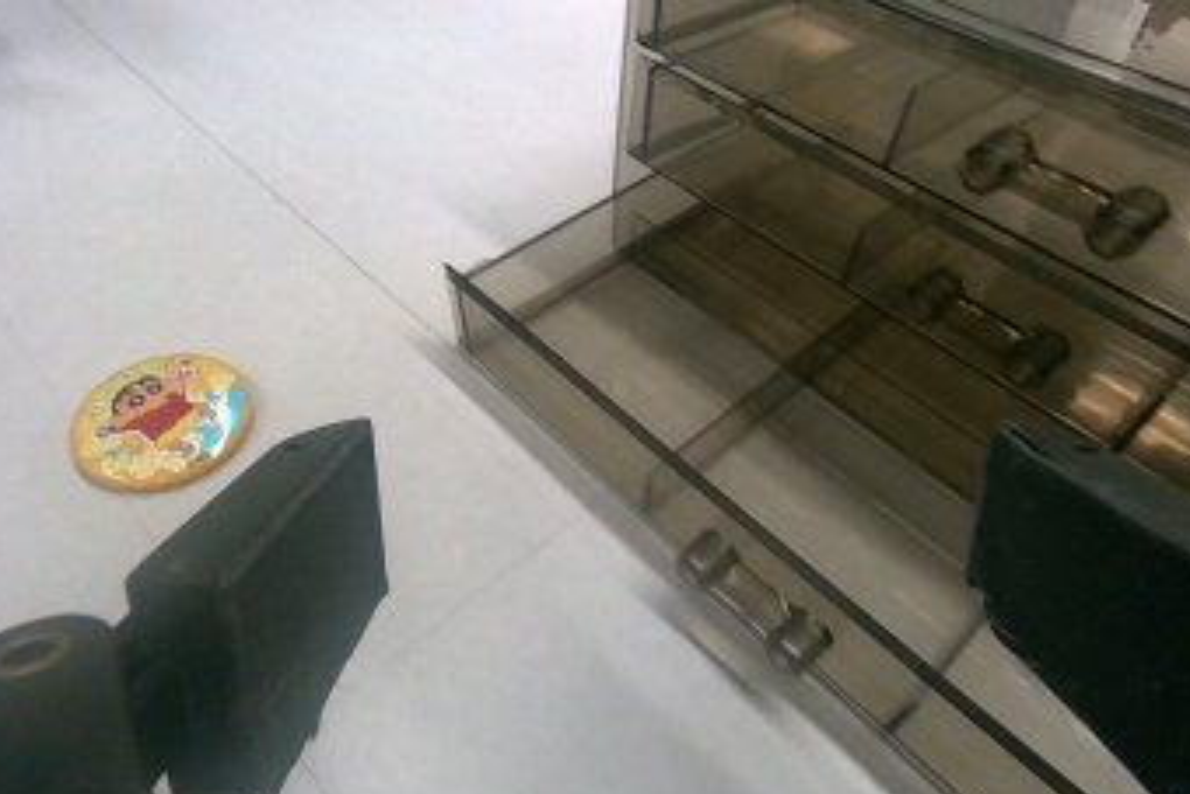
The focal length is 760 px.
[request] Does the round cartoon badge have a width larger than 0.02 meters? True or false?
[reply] true
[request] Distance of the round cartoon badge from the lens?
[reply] about 0.193 meters
